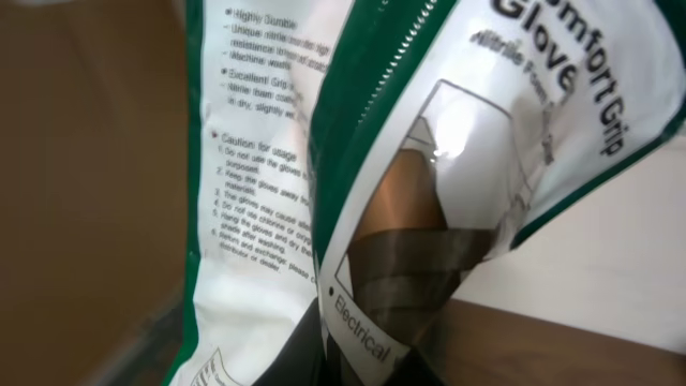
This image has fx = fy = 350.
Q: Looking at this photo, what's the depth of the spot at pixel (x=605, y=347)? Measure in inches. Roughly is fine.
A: Approx. 23 in
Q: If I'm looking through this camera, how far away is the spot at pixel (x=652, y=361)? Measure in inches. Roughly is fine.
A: Approx. 22 in
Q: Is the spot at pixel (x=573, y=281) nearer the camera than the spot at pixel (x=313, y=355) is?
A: Nope
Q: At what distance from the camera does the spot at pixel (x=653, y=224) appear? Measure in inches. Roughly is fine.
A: Approx. 19 in
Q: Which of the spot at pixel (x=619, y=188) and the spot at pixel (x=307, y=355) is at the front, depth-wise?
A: The spot at pixel (x=307, y=355)
